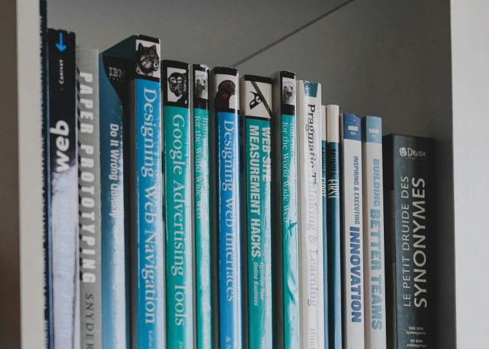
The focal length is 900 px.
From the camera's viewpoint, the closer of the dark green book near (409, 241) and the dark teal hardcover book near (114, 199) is the dark teal hardcover book.
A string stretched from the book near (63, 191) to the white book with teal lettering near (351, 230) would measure 25 cm.
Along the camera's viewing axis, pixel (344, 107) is 89 cm out.
